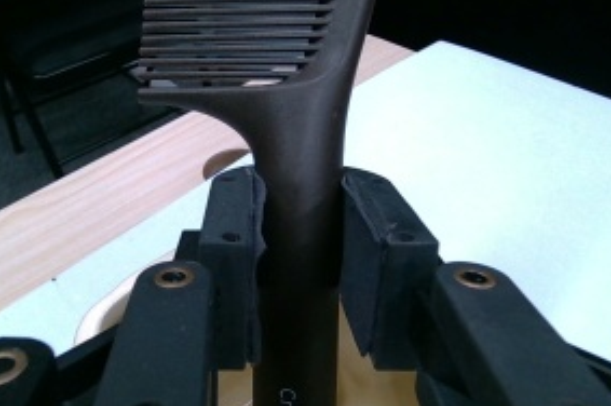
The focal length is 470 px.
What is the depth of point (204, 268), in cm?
7.6
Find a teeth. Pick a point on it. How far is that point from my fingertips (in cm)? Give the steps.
Where the fingertips would meet: pixel (307, 215), depth: about 11.2 cm
Teeth: pixel (238, 1), depth: about 9.8 cm
Ahead = object depth - fingertip depth = 9.8 - 11.2 = -1.4 cm
Right of the fingertips: about -1.6 cm
Down from the fingertips: about -4.5 cm
Total distance = sqrt(ahead^2 + right^2 + down^2) = sqrt((-1.4)^2 + (-1.6)^2 + (-4.5)^2) = 5.0 cm
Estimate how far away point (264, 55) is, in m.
0.100
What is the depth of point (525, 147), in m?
0.329
